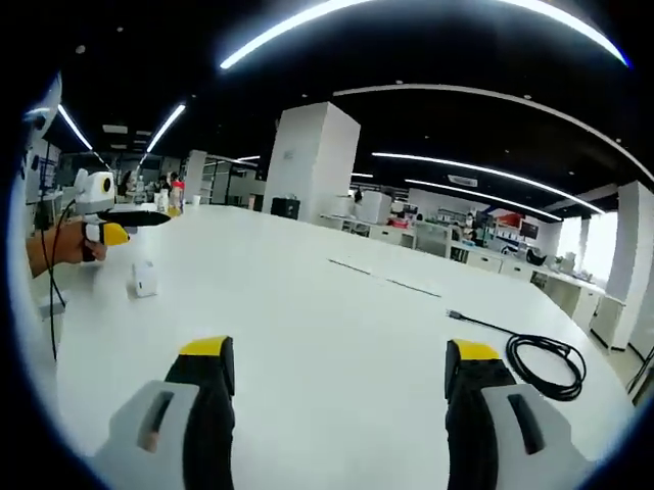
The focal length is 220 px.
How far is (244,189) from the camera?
16.135 feet

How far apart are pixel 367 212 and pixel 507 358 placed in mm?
2543

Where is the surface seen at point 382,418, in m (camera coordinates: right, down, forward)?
(0.032, 0.125, 0.121)

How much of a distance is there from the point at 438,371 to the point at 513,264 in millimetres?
2306

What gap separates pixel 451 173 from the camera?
14.897 ft

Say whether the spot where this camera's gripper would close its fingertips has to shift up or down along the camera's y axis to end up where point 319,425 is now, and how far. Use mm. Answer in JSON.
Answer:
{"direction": "down", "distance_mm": 64}

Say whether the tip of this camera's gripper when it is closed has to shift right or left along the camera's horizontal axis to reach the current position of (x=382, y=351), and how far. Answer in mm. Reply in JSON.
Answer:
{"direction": "right", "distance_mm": 35}

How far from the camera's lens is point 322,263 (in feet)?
1.679

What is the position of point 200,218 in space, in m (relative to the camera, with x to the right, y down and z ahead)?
(-0.664, -0.143, 0.875)

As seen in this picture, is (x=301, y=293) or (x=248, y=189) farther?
(x=248, y=189)

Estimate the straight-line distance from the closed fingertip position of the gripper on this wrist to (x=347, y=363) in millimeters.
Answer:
77

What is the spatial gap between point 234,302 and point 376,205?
2.472m

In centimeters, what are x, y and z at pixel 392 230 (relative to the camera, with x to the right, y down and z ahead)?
(62.8, -21.8, 247.5)

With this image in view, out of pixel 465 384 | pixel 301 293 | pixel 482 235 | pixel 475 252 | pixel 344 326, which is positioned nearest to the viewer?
pixel 465 384

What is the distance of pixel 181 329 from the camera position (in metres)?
0.165

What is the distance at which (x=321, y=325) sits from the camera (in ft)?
0.803

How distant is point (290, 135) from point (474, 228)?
4953 mm

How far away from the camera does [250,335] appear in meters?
0.196

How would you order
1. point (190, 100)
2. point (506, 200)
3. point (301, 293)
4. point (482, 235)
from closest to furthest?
point (301, 293)
point (190, 100)
point (506, 200)
point (482, 235)

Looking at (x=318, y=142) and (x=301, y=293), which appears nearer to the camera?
(x=301, y=293)

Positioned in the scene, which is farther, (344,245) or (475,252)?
(475,252)

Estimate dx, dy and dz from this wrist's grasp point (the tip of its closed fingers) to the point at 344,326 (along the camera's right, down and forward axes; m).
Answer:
(-0.005, 0.039, 0.124)

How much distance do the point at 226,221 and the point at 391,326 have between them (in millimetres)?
936

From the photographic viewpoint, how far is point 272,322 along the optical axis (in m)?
0.229

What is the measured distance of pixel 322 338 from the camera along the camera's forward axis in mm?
218

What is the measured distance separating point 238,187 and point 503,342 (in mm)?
5785

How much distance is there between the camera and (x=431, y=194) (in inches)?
197.86
